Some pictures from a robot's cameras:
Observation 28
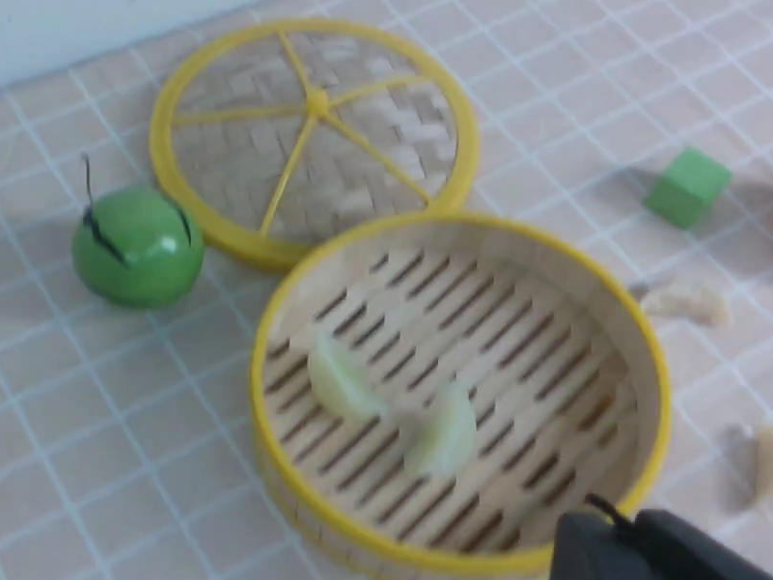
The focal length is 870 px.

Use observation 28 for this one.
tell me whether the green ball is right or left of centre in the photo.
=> left
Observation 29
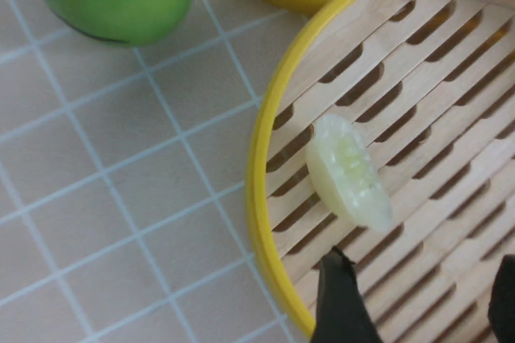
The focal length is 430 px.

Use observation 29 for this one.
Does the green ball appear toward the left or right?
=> left
